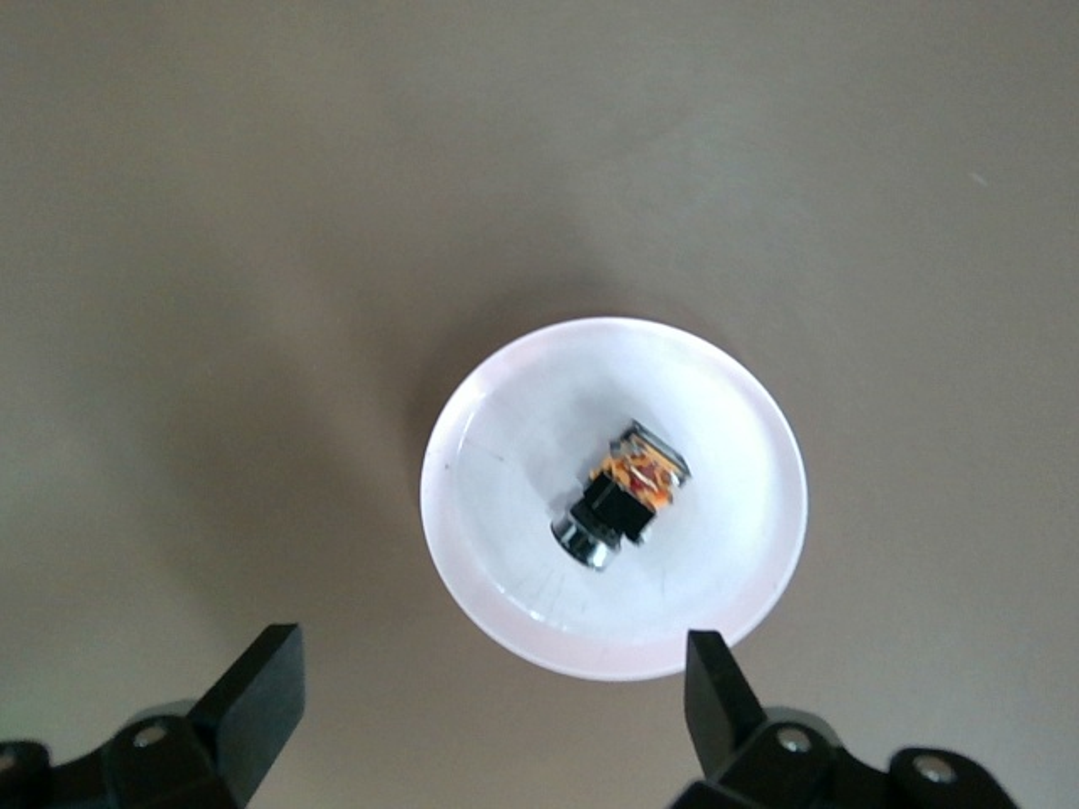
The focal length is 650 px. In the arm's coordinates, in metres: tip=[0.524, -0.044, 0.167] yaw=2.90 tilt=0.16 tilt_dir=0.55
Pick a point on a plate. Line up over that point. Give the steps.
Plate: pixel (518, 437)
Where the gripper would land: (556, 449)
Gap right in the picture ≈ -0.019 m
Gap up in the picture ≈ 0.006 m
Picture right, in the arm's axes = (cos(yaw), sin(yaw)) = (cos(2.90), sin(2.90)) = (-0.971, 0.239)
Picture up, in the arm's axes = (-sin(yaw), cos(yaw)) = (-0.239, -0.971)
Move = gap right * picture right + gap up * picture up = -0.019 * (-0.971, 0.239) + 0.006 * (-0.239, -0.971) = (0.017, -0.010) m
Goal = tip + move = (0.524, -0.044) + (0.017, -0.010) = (0.541, -0.054) m
Distance to move = sqrt(0.017^2 + (-0.010)^2) = 0.01972 m
Lined up already (within 0.02 m)? 0.01972 < 0.02, so yes
